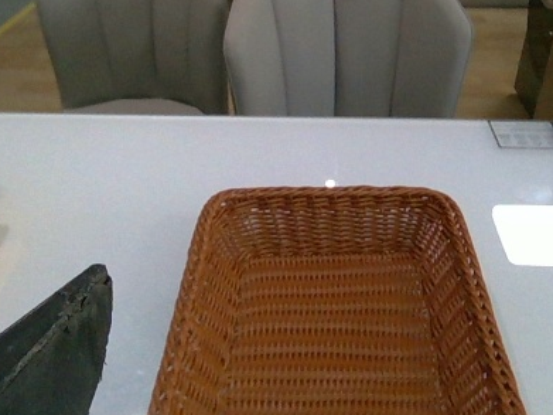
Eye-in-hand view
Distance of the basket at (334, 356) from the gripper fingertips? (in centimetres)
~39.3 cm.
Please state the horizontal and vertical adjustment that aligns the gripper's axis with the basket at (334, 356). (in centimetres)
Right: 2.1 cm; down: 30.7 cm.
